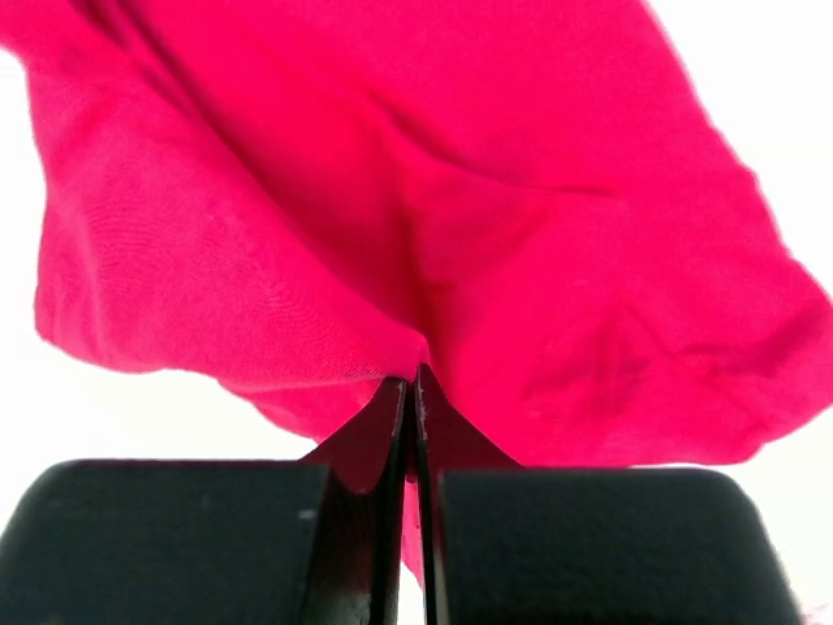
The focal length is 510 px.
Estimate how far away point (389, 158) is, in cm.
20.5
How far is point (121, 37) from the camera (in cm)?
18.4
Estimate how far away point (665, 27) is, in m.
0.211
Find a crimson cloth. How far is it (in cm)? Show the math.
Location: (310, 198)
Edges: (43, 233), (776, 233)
Span in the image = 776 - 43 = 733 px
Real span ≈ 30.1 cm
Distance from the camera = focal length × real span / span in the image = 510 × 30.1 / 733 = 20.9 cm
